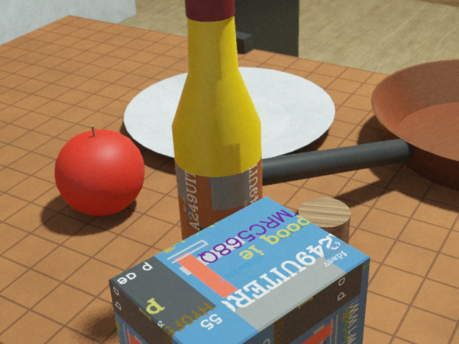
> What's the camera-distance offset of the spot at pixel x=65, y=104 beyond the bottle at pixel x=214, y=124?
0.383 m
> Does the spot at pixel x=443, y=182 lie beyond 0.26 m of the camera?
yes
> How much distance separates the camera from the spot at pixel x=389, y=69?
2.532 m
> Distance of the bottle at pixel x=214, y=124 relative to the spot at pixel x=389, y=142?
0.235 m
